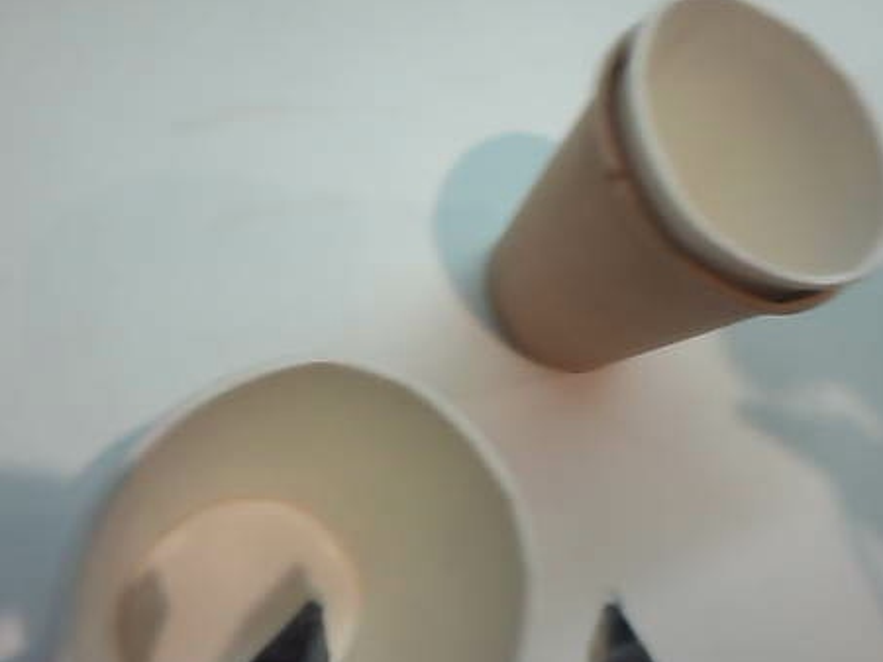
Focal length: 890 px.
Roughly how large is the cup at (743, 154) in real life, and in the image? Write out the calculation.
True size ≈ 9.4 cm
Endpoints: (625, 356), (811, 41)
Apparent size = √((811 − 625)² + (356 − 41)²) = 366 px
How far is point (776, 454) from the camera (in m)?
0.299
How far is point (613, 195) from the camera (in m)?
0.191
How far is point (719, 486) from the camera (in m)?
0.284
